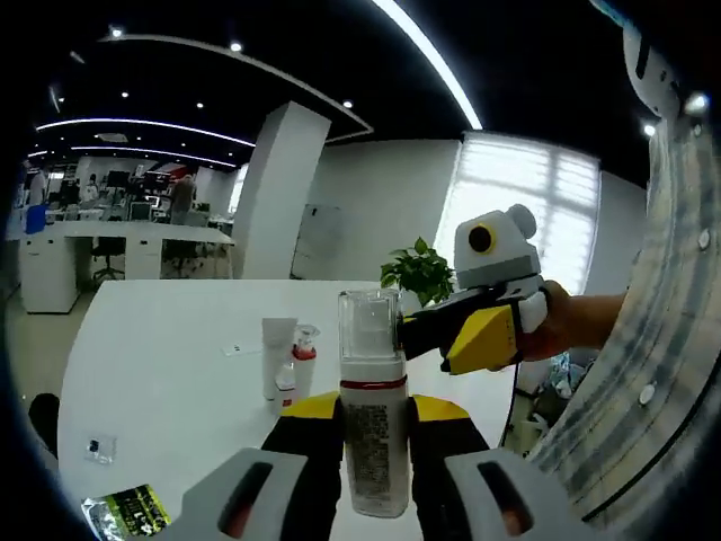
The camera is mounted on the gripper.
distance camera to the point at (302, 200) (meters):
2.72
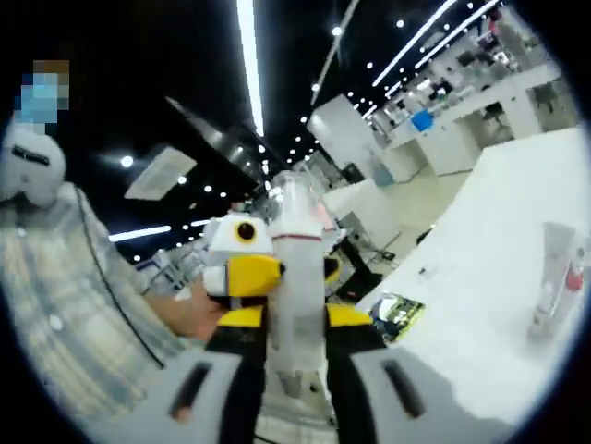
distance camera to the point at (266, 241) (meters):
0.22
